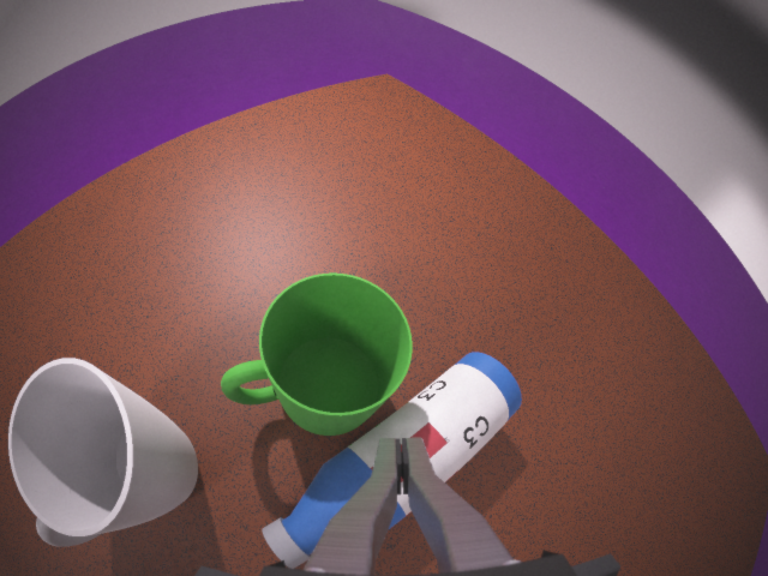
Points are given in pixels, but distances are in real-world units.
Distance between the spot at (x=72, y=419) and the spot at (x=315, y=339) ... 17.8 cm
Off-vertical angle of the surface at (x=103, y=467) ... 7°
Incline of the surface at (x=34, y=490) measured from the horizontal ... 90°
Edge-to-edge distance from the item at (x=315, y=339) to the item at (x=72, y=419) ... 3.9 cm
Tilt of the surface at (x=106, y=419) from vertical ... 6°
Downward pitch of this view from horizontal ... 57°
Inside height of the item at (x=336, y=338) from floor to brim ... 8.3 cm
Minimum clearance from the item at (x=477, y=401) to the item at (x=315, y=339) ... 0.7 cm
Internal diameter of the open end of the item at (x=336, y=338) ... 7.1 cm
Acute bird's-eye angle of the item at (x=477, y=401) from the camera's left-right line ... 38°
